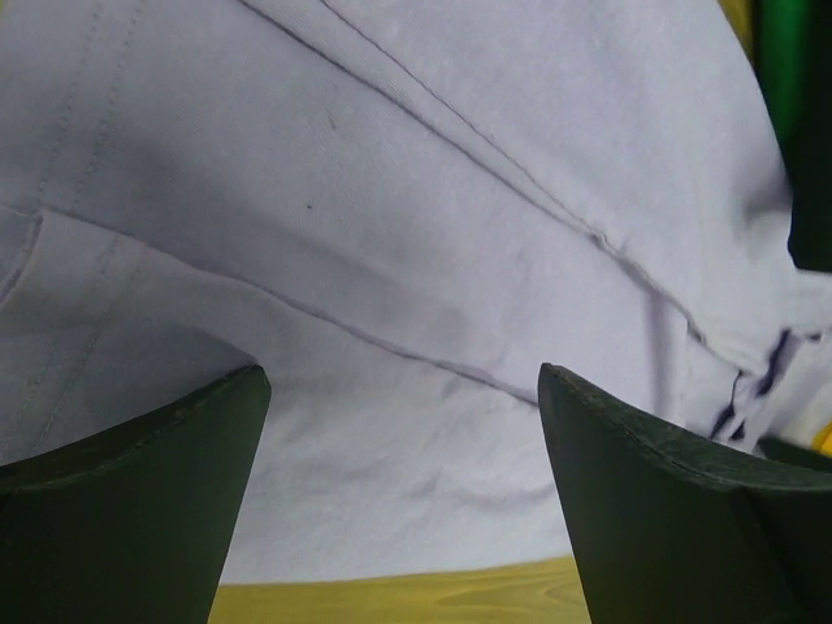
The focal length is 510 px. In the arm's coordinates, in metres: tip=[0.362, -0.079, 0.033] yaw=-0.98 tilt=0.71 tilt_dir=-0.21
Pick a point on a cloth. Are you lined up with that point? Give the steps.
Cloth: pixel (403, 204)
Where the gripper would land if lowered straight down: (365, 345)
Error right in the picture ≈ 0.014 m
Error up in the picture ≈ 0.045 m
Picture right, in the arm's axes = (cos(yaw), sin(yaw)) = (cos(-0.98), sin(-0.98)) = (0.557, -0.830)
Picture up, in the arm's axes = (-sin(yaw), cos(yaw)) = (0.830, 0.557)
Move = error right * picture right + error up * picture up = 0.014 * (0.557, -0.830) + 0.045 * (0.830, 0.557) = (0.045, 0.013) m
New position = tip + move = (0.362, -0.079) + (0.045, 0.013) = (0.407, -0.066) m
Distance to move = sqrt(0.045^2 + 0.013^2) = 0.047 m
Lined up (within 0.02 m)? 0.047 >= 0.02, so no
